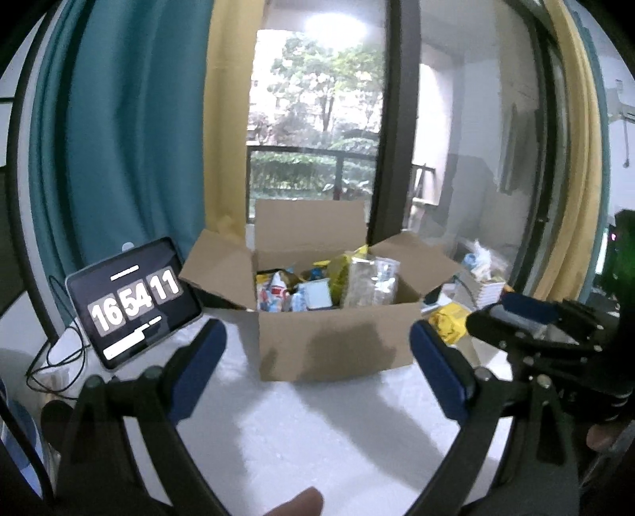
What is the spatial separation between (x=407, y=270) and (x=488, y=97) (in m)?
0.692

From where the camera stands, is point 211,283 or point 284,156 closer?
point 211,283

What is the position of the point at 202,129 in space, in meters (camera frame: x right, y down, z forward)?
(-0.187, -0.213, 0.334)

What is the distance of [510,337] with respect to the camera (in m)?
0.125

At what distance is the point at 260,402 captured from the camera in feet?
1.014

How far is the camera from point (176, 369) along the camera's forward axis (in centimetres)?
7.3

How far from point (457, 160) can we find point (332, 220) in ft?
1.509

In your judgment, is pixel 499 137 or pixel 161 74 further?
pixel 499 137

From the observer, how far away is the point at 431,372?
3.50 inches

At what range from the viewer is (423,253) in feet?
1.600

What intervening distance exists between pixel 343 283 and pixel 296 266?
0.146 m

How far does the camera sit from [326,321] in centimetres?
32.0

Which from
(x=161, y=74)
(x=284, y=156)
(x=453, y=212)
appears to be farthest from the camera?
(x=453, y=212)

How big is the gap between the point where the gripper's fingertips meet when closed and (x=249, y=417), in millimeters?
258

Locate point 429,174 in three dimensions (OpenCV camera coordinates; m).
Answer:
(0.333, -0.241, 0.625)

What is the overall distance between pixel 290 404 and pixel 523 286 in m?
1.198

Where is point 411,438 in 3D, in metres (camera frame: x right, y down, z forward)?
(0.139, 0.259, 0.258)

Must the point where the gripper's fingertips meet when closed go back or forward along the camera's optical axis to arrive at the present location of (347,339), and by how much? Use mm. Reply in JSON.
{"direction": "forward", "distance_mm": 199}

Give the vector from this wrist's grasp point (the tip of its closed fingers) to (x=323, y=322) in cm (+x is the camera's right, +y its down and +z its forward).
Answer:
(1.2, 5.1, 18.8)

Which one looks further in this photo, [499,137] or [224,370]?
[499,137]

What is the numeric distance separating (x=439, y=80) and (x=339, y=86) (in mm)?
312

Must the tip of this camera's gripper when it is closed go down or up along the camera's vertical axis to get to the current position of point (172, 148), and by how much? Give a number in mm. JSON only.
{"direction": "up", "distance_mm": 219}

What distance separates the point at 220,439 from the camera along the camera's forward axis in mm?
237

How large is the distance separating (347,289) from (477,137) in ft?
2.238

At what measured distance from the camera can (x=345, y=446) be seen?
0.252 metres

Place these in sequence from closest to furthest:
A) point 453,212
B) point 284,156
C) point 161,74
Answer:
point 161,74 → point 284,156 → point 453,212

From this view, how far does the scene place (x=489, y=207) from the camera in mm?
727
